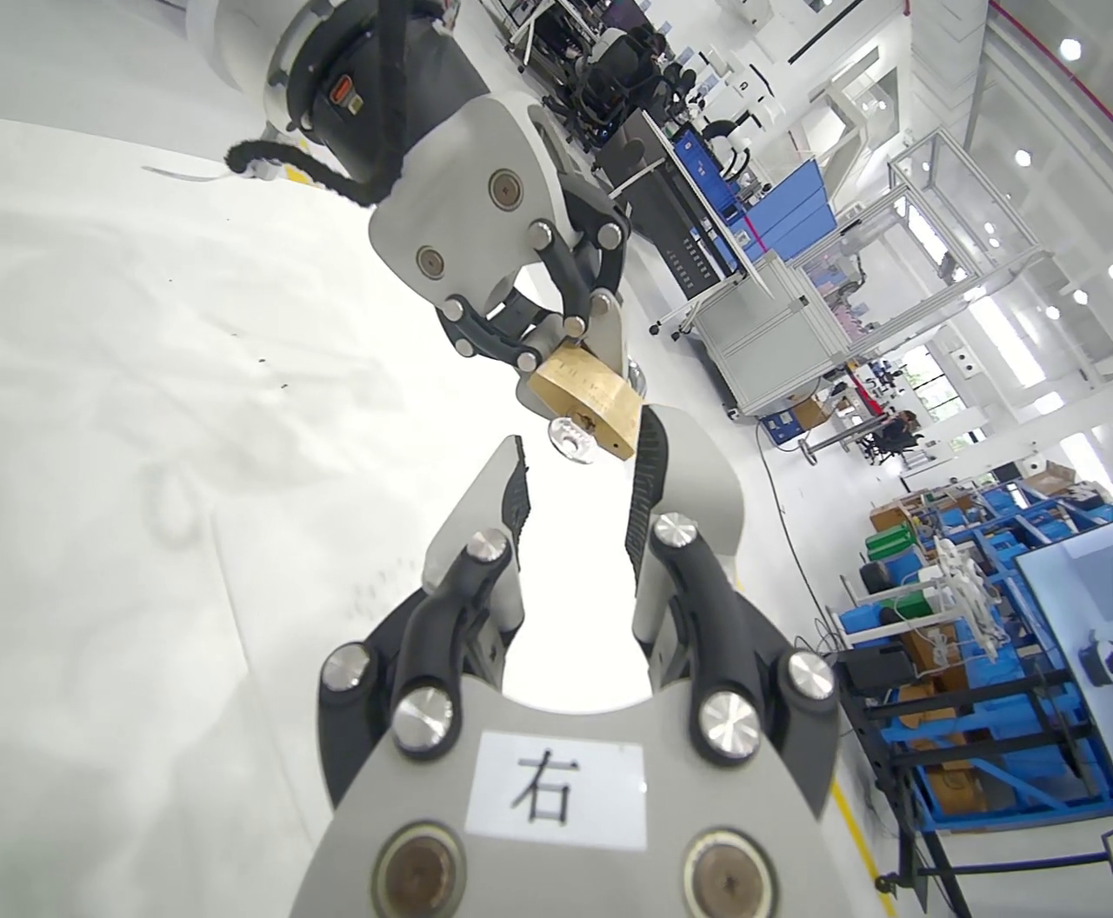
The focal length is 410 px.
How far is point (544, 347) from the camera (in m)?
0.16
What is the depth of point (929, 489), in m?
5.12
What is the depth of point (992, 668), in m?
1.92
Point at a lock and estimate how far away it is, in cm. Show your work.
Location: (591, 395)
Endpoints: (576, 424), (613, 371)
Size in the image = sqrt((613 - 576)^2 + (424 - 371)^2) = 65 px
Actual size ≈ 2.5 cm
Distance from the camera = focal length * actual size / size in the image = 410 * 2.5 / 65 = 15.8 cm
